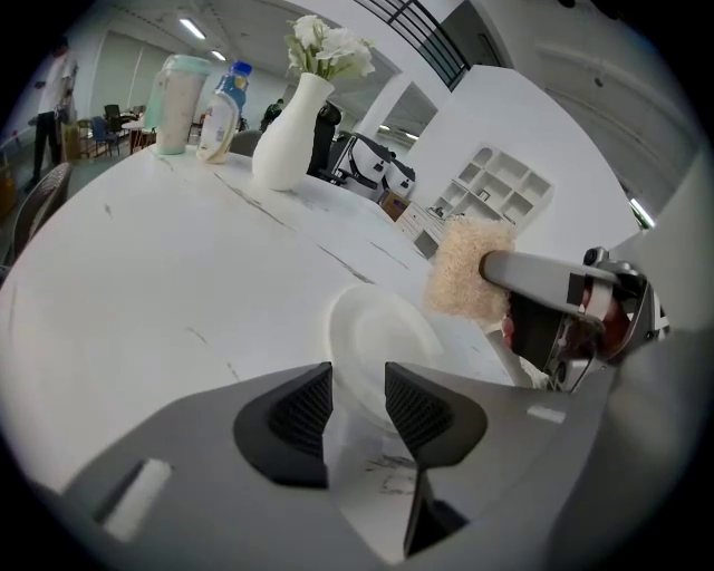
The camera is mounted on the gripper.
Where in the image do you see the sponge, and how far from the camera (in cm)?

(468, 269), 11.9cm

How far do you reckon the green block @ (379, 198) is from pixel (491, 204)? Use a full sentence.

This image doesn't seem to have a green block in it.

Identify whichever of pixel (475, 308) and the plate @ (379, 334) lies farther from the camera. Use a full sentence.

Seen from the camera, of pixel (475, 308) and the plate @ (379, 334) the further one is the plate @ (379, 334).

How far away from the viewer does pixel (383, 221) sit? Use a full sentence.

Along the camera's viewing axis, pixel (383, 221) is 47.2cm out.

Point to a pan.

I don't see the pan anywhere in the frame.

